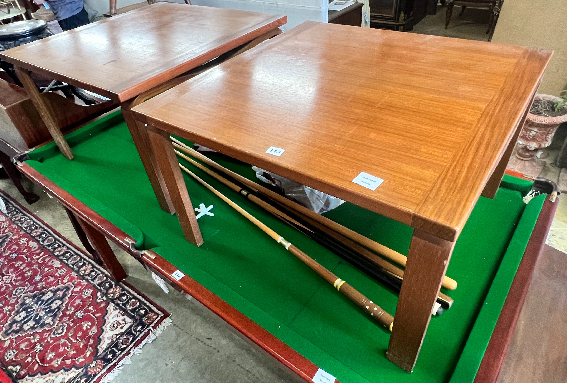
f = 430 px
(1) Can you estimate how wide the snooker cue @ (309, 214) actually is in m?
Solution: 0.03m
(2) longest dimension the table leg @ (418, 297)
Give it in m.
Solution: 0.33m
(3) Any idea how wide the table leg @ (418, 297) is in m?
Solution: 0.09m
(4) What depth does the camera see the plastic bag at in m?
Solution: 1.83m
